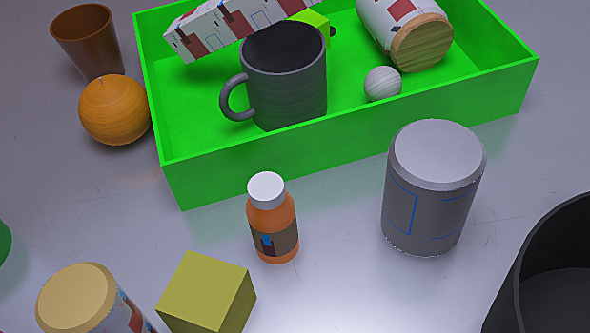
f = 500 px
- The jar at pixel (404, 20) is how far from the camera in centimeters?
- 56.0cm
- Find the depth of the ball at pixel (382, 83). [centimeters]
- 54.8cm
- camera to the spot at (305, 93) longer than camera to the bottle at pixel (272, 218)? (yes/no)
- yes
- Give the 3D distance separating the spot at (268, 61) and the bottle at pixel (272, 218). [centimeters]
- 24.0cm
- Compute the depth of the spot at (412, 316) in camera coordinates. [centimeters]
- 42.1cm
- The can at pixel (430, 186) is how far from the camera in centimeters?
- 37.4cm
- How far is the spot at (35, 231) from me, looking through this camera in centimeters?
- 50.5cm
